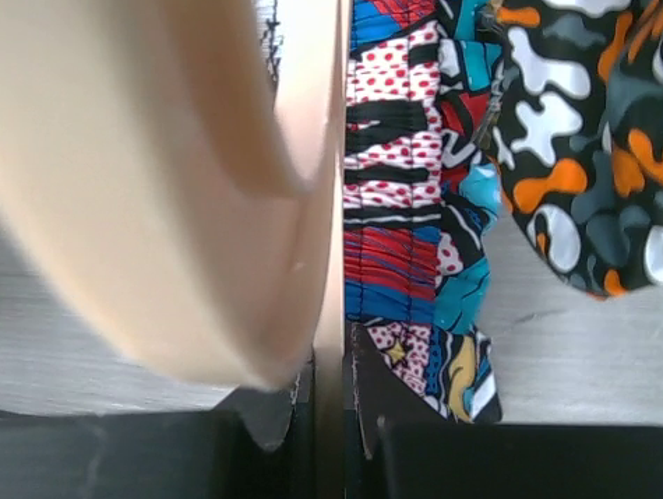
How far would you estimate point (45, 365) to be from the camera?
1.997 feet

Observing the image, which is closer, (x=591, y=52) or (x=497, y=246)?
(x=591, y=52)

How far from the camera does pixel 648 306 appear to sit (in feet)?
1.259

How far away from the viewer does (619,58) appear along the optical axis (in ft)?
0.896

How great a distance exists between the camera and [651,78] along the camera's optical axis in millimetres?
254

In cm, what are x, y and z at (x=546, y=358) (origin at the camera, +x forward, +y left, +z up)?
(41.2, -16.4, -8.3)

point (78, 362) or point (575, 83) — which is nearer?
point (575, 83)

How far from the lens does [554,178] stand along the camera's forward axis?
0.379 m

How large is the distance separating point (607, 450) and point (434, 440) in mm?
11

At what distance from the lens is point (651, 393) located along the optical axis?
15.20 inches

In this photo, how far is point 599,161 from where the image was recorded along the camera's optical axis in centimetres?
35.0

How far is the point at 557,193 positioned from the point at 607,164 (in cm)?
4.1

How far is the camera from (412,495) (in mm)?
43

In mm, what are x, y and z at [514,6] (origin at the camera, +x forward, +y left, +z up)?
(354, -119, 158)

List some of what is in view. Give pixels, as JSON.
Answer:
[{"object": "beige wooden hanger", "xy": [334, 208]}]

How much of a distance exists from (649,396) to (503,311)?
119 mm

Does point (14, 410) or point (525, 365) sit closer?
point (525, 365)

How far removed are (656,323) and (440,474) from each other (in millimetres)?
415
